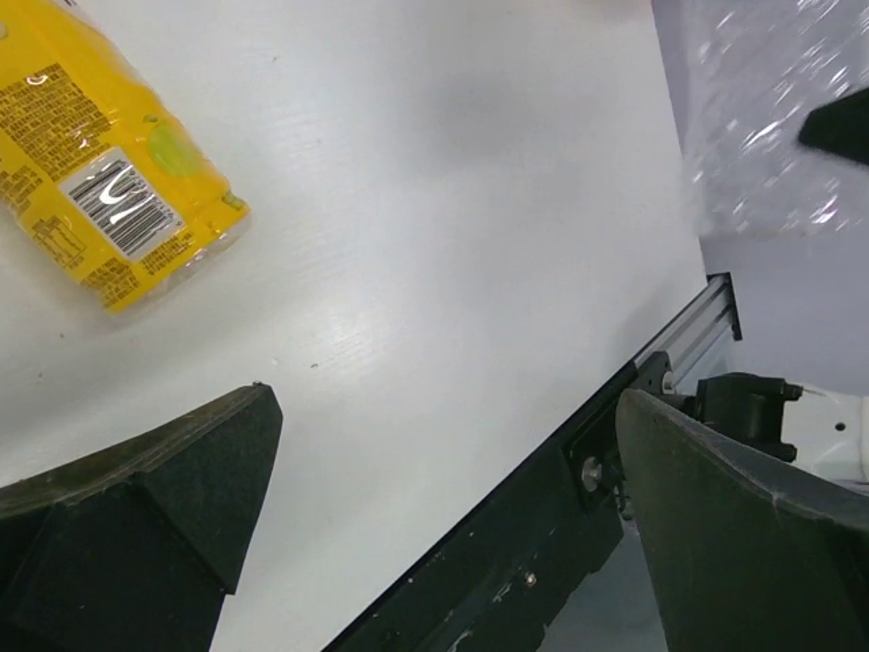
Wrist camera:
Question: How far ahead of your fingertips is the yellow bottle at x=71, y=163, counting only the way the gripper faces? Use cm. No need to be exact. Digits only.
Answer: 8

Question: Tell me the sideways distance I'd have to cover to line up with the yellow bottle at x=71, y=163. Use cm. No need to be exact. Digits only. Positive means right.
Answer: -12

